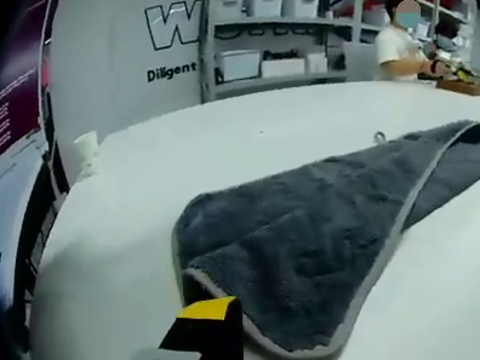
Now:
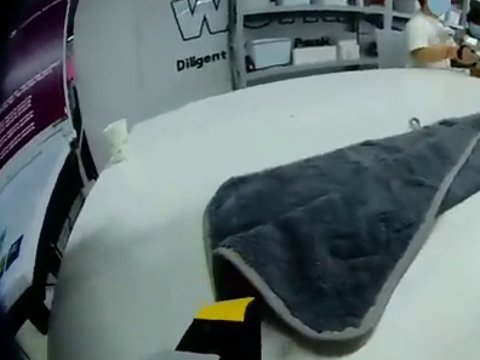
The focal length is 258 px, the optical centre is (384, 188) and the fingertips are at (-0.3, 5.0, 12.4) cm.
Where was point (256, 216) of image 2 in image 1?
[223, 235]
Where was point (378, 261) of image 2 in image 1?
[344, 278]
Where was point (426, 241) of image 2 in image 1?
[391, 257]
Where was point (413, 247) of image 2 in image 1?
[379, 263]
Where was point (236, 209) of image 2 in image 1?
[204, 227]
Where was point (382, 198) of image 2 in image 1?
[346, 214]
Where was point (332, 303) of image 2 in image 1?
[301, 323]
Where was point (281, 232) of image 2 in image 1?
[247, 251]
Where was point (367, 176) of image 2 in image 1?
[331, 192]
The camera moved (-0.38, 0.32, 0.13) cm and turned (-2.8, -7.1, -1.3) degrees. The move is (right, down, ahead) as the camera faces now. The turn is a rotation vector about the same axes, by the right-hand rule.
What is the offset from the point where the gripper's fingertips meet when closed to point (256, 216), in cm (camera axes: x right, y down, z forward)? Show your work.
In image 1: (223, 235)
Lens distortion: too large to triangulate
Estimated depth ≈ 22.1 cm
Right of the camera ≈ -12.1 cm
Down from the camera ≈ 2.6 cm
From the fingertips = (right, down, depth) − fingertips = (-12.1, 2.6, 22.1) − (-0.3, 5.0, 12.4) = (-11.8, -2.4, 9.7) cm
Between the fingers? no
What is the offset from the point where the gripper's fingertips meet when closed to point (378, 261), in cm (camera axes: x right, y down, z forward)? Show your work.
In image 1: (344, 278)
Lens distortion: small
With the camera's turn undone = (344, 278) rotated by (2.8, 7.1, 1.3) degrees = (375, 263)
Parallax in x = 375 − 378 = -3 px, too small to triangulate
Estimated depth ≈ 18.5 cm
Right of the camera = (x − centre x) × depth ÷ focal length = (378 − 384) × 18.5 ÷ 258 = -0.4 cm
Down from the camera = (y − centre y) × depth ÷ focal length = (261 − 188) × 18.5 ÷ 258 = 5.2 cm
From the fingertips = (right, down, depth) − fingertips = (-0.4, 5.2, 18.5) − (-0.3, 5.0, 12.4) = (-0.1, 0.2, 6.1) cm
Between the fingers? no
